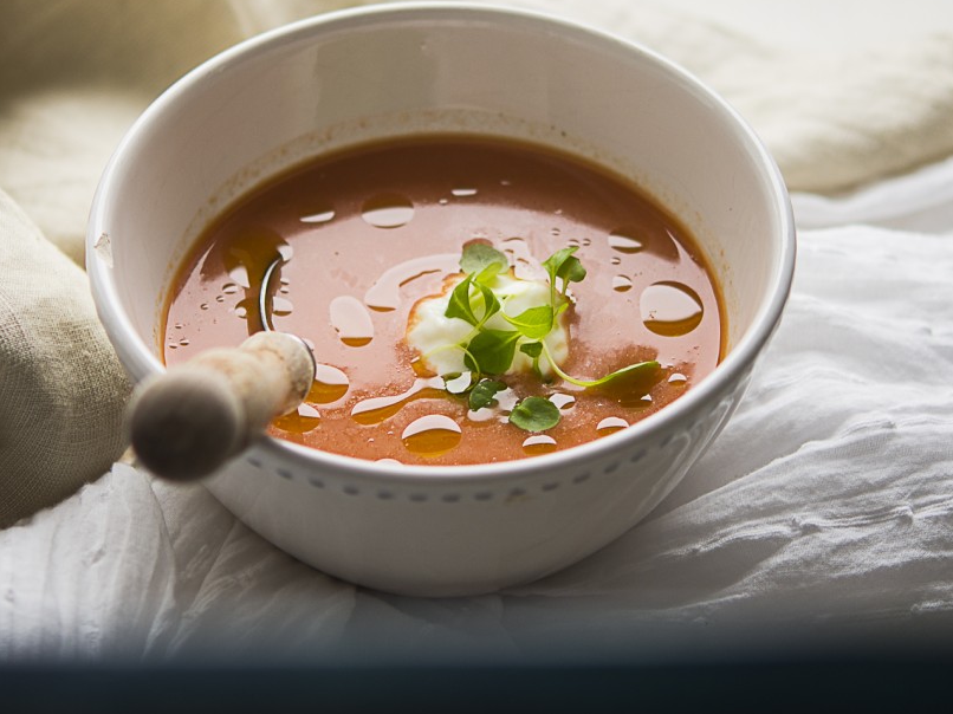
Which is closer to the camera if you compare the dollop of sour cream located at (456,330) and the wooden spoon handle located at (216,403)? The wooden spoon handle.
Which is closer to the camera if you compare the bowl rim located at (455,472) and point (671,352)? The bowl rim located at (455,472).
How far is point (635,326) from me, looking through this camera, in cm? 47.9 centimetres.
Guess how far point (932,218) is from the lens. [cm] 57.0 centimetres.
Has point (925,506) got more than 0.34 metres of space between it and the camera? Yep.
